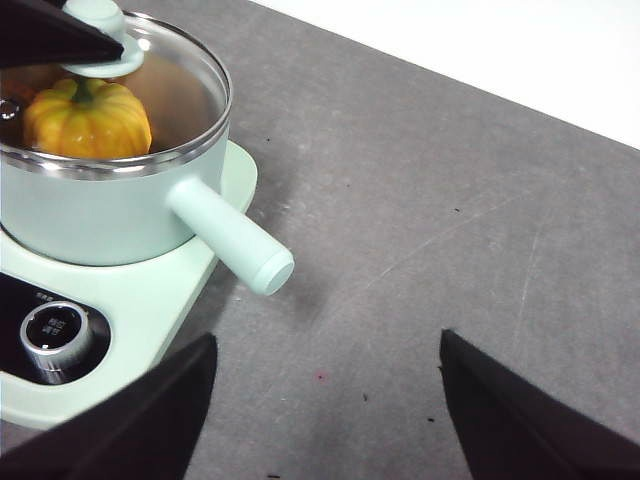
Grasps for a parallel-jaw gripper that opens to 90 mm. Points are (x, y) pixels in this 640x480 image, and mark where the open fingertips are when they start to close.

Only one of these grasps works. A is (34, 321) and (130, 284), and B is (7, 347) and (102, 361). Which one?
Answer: B

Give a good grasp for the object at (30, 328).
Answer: [[5, 364], [111, 322]]

